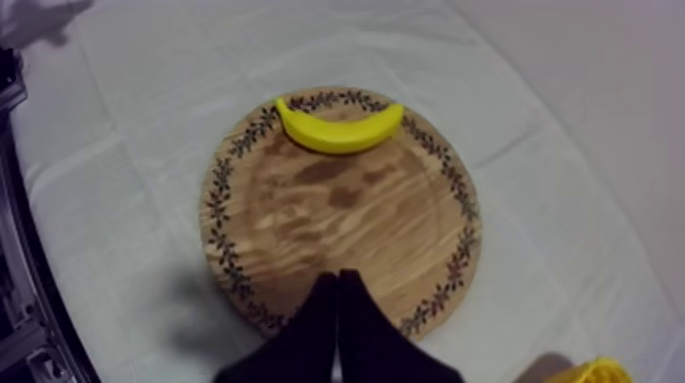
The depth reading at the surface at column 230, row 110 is 442 mm.
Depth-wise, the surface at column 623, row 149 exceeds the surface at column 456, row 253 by 141 mm.
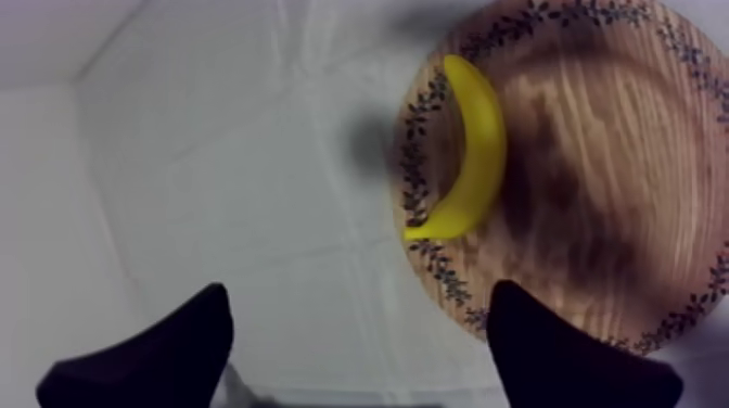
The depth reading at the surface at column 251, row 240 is 462 mm.
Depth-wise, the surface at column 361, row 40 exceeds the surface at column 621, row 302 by 49 mm.
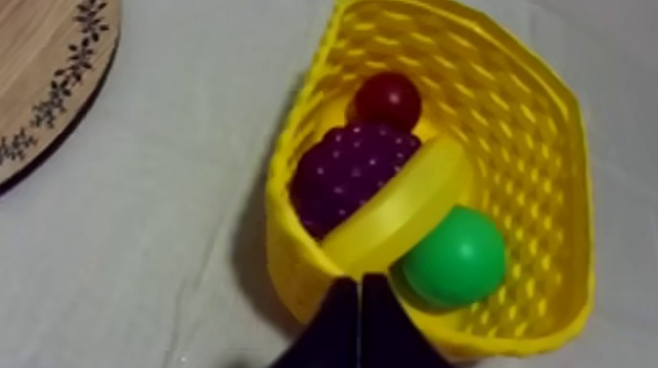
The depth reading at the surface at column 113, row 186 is 295 mm.
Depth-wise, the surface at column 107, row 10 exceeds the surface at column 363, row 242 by 62 mm.
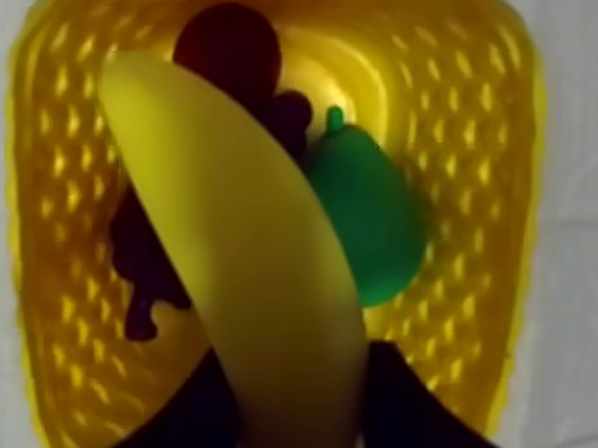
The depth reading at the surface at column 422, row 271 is 259 mm.
